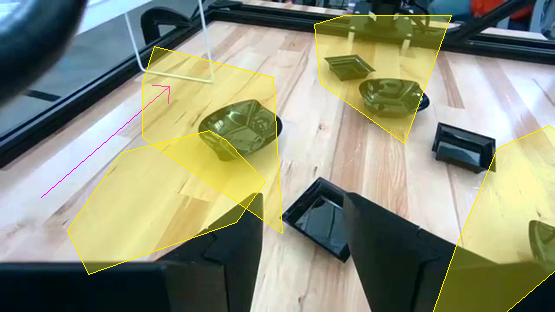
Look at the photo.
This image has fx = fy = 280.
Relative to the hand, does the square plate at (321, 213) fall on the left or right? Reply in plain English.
Horizontally, the square plate at (321, 213) is offset from the gripper to the right.
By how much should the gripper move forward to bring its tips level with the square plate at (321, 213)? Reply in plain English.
Measured along the approach axis, the fingertips are short of the square plate at (321, 213) by 0.121m.
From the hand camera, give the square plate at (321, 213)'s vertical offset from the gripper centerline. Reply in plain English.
In the end effector's frame, the square plate at (321, 213)'s up/down displacement from the approach line is 0.075m down.
